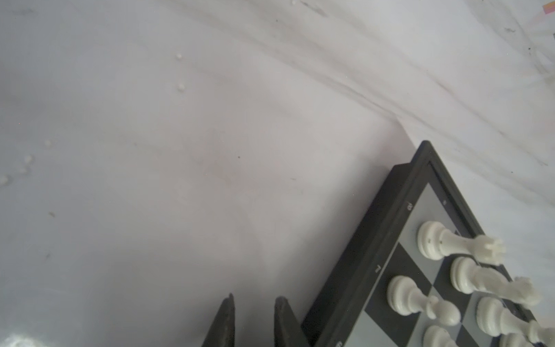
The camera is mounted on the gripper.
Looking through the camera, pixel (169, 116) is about 8.8 cm away.
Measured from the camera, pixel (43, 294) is 6.6 cm away.
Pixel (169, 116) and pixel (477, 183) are 23.0 cm apart.
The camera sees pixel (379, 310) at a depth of 11.5 cm.
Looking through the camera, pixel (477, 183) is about 20.0 cm away.
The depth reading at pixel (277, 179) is 11.0 cm.
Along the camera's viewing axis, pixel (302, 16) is 12.2 cm out.
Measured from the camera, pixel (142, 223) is 8.1 cm away.
